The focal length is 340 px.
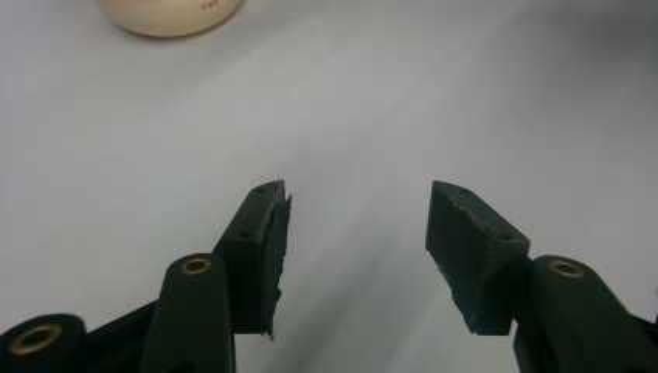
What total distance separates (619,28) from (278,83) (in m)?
0.253

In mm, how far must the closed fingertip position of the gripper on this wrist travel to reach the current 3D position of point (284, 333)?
72

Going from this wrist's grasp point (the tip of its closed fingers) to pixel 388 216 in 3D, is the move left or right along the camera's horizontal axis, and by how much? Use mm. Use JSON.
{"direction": "right", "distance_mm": 21}

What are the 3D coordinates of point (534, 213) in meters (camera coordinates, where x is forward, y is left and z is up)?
(0.176, -0.108, -0.014)

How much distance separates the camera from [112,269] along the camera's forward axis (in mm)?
159

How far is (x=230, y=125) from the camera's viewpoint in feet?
0.660

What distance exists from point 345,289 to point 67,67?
0.758 feet

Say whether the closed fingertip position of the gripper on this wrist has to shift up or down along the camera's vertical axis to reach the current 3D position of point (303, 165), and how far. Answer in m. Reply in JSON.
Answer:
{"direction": "up", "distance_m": 0.019}

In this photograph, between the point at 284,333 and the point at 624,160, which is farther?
the point at 624,160

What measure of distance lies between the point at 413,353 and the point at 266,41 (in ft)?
0.698

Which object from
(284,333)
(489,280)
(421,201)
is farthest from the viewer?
(421,201)

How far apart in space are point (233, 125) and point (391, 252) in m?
0.117

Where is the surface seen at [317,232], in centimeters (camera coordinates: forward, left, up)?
(17.0, 0.6, -2.3)

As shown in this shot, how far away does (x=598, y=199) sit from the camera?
0.180m

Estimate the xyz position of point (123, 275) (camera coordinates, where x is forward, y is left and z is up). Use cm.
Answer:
(15.8, 9.7, -4.2)

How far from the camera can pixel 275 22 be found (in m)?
0.246

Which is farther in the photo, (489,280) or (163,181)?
(163,181)

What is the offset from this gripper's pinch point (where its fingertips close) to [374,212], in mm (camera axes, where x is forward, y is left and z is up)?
(62, -14, -6)

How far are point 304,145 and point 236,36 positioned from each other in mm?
107

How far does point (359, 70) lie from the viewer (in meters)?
0.223

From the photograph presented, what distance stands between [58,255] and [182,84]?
11.9cm

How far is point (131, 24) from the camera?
22.2cm

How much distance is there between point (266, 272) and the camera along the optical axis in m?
0.078

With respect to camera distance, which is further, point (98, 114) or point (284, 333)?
point (98, 114)

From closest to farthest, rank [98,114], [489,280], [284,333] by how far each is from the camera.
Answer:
[489,280] < [284,333] < [98,114]

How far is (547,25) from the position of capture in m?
0.247

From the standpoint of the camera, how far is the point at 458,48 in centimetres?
23.5
